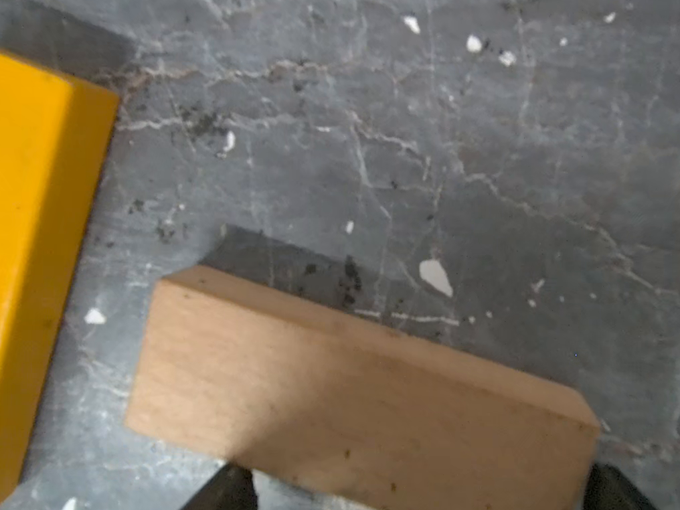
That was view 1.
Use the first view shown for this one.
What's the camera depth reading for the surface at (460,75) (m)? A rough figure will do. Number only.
0.09
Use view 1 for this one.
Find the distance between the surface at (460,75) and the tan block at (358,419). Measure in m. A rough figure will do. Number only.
0.07
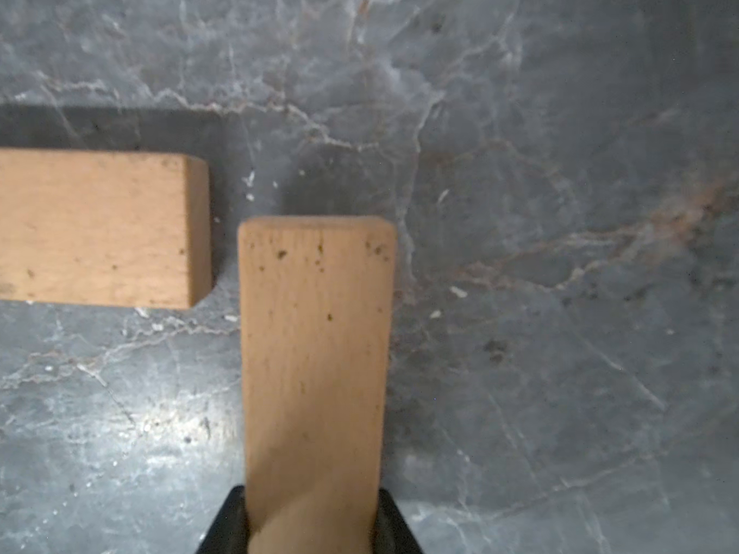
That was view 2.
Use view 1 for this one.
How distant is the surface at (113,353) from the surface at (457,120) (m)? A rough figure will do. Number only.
0.09
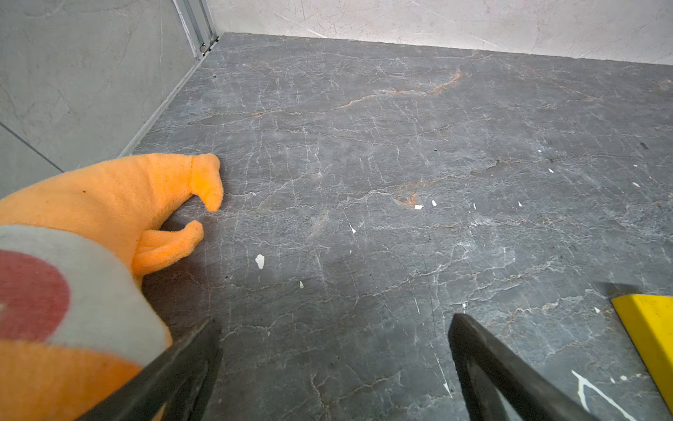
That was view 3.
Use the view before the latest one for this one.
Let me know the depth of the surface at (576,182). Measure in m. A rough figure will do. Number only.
0.09
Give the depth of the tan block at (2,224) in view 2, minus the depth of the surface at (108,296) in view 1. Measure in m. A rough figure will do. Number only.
-0.05
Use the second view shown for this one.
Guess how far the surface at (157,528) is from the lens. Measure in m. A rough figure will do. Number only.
0.10
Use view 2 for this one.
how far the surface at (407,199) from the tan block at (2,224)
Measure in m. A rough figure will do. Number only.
0.09
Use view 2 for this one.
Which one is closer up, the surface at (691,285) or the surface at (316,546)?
surface at (316,546)
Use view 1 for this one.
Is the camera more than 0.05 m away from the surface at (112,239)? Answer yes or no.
Yes
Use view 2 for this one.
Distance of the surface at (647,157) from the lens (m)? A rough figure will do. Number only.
0.10
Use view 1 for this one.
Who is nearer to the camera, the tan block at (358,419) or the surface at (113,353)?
tan block at (358,419)
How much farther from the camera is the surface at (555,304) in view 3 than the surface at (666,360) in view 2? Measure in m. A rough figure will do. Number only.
0.05
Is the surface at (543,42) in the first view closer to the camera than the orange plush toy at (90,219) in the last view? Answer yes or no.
Yes
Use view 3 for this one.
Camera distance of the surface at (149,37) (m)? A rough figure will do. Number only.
0.31
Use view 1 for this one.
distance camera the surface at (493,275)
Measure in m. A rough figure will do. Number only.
0.10
